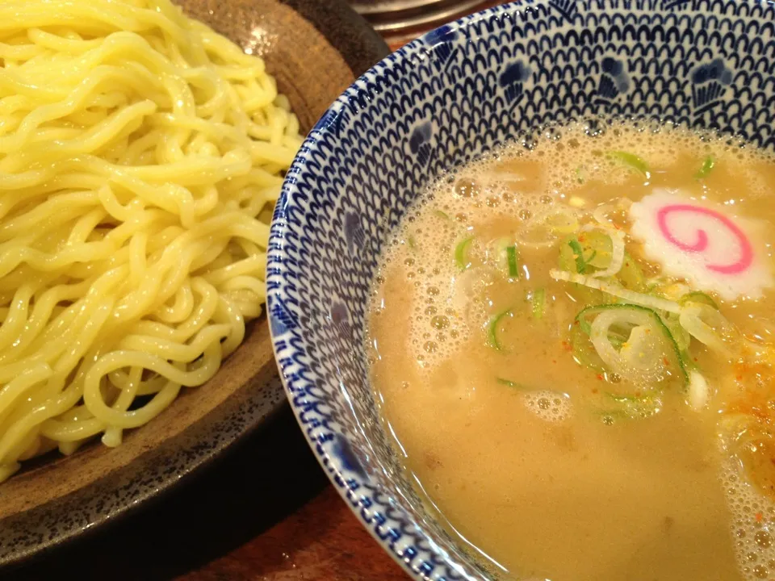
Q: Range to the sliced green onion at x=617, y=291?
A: It's about 26cm away.
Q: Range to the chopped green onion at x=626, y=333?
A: It's about 26cm away.
